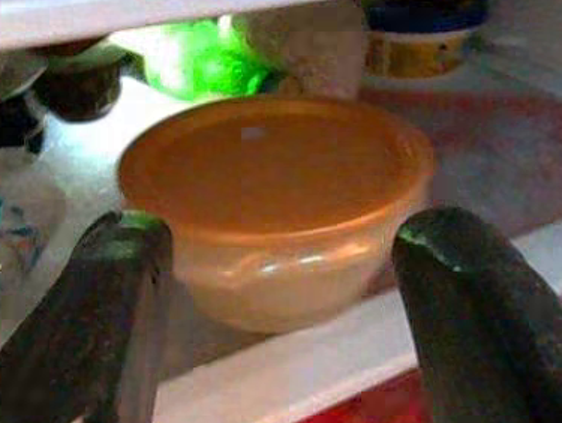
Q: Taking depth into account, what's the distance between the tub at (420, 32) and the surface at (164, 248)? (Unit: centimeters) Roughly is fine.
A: 40 cm.
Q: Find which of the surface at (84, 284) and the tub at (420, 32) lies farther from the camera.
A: The tub at (420, 32).
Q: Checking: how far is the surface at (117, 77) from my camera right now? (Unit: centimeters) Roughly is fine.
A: 41 cm.
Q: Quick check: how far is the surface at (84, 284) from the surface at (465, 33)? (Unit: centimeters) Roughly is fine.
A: 44 cm.
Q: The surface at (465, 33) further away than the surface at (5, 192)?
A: Yes.
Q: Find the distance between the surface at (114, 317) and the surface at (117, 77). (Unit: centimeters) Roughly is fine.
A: 38 cm.
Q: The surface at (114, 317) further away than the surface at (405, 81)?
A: No.
